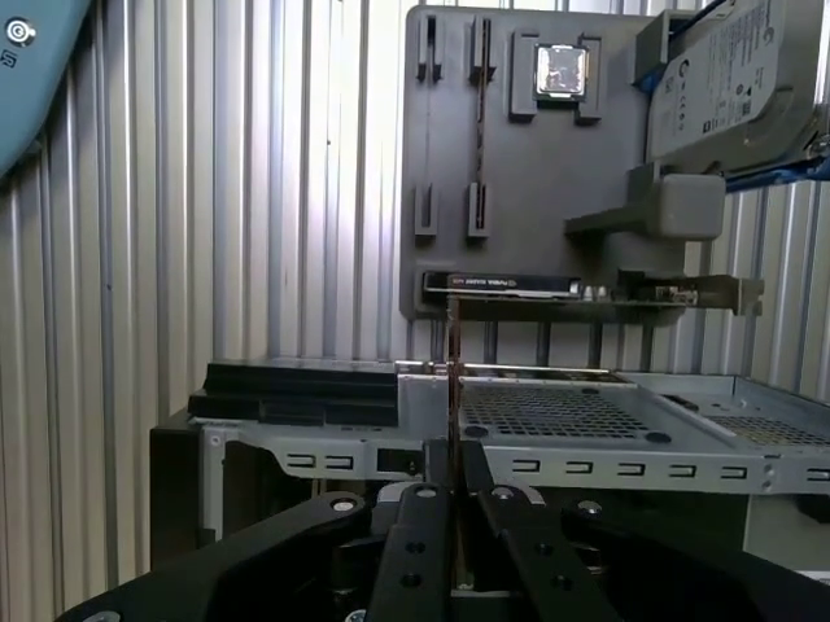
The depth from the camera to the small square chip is 34 centimeters.
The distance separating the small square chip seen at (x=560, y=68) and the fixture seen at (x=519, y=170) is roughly 7 centimeters.
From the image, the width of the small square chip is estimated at 3 centimeters.
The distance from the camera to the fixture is 36 centimeters.
